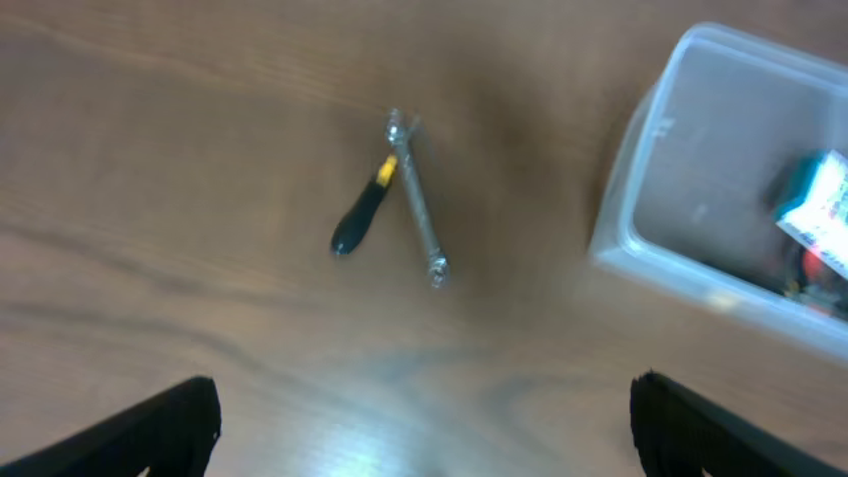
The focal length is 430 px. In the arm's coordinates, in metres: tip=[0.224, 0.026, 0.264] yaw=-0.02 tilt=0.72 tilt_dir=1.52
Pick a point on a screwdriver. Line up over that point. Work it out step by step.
Screwdriver: at (354, 224)
Going straight down, the gripper lands at: (417, 364)
Error right in the picture ≈ -0.057 m
Error up in the picture ≈ 0.117 m
Picture right, in the arm's axes = (cos(yaw), sin(yaw)) = (cos(-0.02), sin(-0.02)) = (1.000, -0.020)
Picture up, in the arm's axes = (-sin(yaw), cos(yaw)) = (0.020, 1.000)
Move = error right × picture right + error up × picture up = -0.057 × (1.000, -0.020) + 0.117 × (0.020, 1.000) = (-0.055, 0.118) m
New position = tip + move = (0.224, 0.026) + (-0.055, 0.118) = (0.169, 0.144) m
Length of the move = √((-0.055)² + 0.118²) = 0.130 m
Lined up to begin with (within 0.02 m)? 0.130 ≥ 0.02, so no
